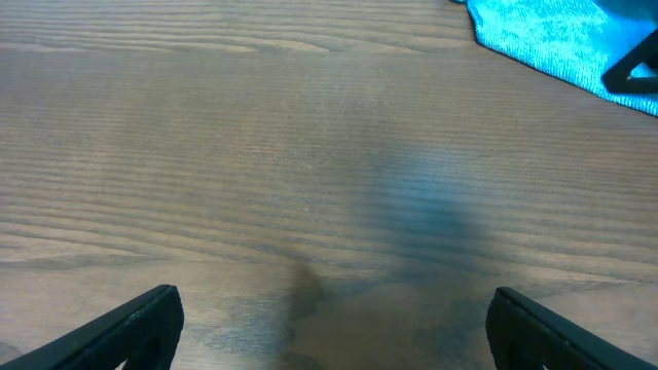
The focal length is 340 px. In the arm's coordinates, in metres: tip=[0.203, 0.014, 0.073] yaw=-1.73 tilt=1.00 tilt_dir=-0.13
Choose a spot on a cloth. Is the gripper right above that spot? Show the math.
Cloth: pixel (570, 36)
Going straight down, the gripper lands at: (337, 339)
Error right in the picture ≈ 0.187 m
Error up in the picture ≈ 0.220 m
Picture right, in the arm's axes = (cos(yaw), sin(yaw)) = (cos(-1.73), sin(-1.73)) = (-0.159, -0.987)
Picture up, in the arm's axes = (-sin(yaw), cos(yaw)) = (0.987, -0.159)
Move = error right × picture right + error up × picture up = 0.187 × (-0.159, -0.987) + 0.220 × (0.987, -0.159) = (0.187, -0.220) m
Goal = tip + move = (0.203, 0.014) + (0.187, -0.220) = (0.390, -0.206) m
Length of the move = √(0.187² + (-0.220)²) = 0.289 m
Lined up (within 0.02 m)? 0.289 ≥ 0.02, so no
